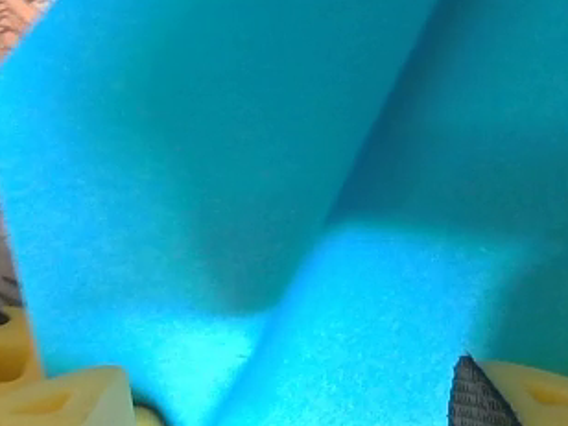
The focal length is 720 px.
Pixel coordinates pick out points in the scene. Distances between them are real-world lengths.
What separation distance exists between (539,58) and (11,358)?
10.7 cm

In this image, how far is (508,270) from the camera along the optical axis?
0.280ft

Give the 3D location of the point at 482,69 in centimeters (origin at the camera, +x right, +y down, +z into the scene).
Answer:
(2.1, -1.6, 7.7)

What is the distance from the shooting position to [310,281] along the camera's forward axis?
10.0 centimetres

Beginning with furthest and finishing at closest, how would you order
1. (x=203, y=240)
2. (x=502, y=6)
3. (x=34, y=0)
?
1. (x=34, y=0)
2. (x=203, y=240)
3. (x=502, y=6)

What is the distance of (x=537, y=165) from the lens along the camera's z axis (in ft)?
0.256

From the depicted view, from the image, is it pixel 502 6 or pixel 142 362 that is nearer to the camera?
pixel 502 6

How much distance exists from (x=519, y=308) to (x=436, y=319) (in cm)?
1.2

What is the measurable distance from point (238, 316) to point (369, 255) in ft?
0.077

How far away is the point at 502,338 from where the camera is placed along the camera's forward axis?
0.298 feet

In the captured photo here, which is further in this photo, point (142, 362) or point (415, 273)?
point (142, 362)

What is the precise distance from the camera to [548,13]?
0.072 m

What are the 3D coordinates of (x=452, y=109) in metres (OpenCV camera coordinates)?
(0.019, -0.012, 0.080)

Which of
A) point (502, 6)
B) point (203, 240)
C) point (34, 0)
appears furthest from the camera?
point (34, 0)

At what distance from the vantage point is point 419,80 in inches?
3.14

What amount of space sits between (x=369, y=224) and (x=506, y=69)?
2.6 centimetres

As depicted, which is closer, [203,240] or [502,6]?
[502,6]

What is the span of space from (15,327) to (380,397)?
0.072 metres

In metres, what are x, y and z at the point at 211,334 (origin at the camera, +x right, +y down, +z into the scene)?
(-0.011, 0.018, 0.109)

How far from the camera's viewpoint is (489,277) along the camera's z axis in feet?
0.285

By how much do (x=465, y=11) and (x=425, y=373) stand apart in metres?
0.051

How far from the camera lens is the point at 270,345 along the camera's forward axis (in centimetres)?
10.9

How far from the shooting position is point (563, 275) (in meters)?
0.082
